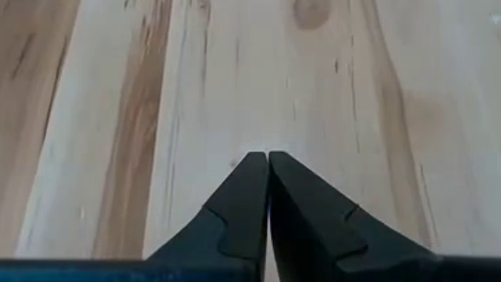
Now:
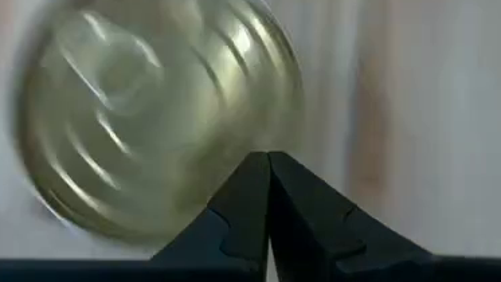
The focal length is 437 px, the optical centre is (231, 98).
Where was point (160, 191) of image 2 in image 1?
out of view
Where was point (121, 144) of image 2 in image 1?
out of view
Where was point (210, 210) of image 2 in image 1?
on the gripper
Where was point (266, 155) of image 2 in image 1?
on the gripper
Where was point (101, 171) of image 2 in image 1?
out of view
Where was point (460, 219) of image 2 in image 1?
out of view
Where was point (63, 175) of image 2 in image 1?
out of view
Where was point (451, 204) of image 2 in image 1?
out of view
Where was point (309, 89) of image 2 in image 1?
out of view
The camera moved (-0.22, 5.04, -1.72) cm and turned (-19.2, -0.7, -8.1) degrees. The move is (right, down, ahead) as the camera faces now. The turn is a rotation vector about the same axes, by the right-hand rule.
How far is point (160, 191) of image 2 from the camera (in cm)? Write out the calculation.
In image 1: out of view, so can't triangulate
Estimated depth ≈ 14.3 cm
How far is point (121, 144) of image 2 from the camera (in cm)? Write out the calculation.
In image 1: out of view, so can't triangulate
Estimated depth ≈ 14.3 cm
